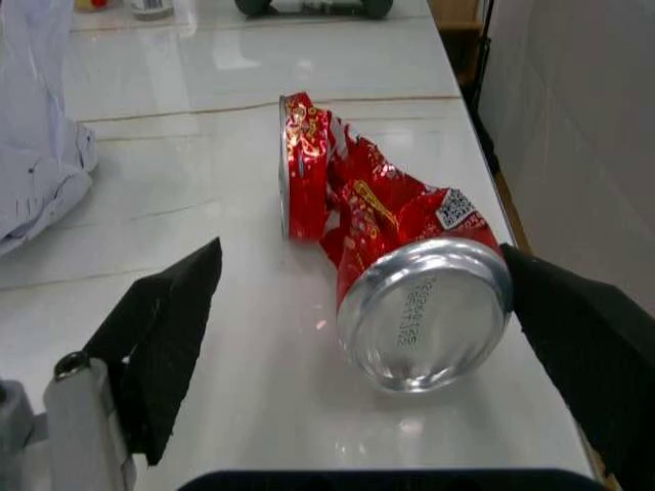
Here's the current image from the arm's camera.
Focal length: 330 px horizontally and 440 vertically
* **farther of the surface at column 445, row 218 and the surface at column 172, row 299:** the surface at column 445, row 218
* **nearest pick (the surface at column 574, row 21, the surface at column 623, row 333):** the surface at column 623, row 333
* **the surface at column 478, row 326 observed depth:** 107 mm
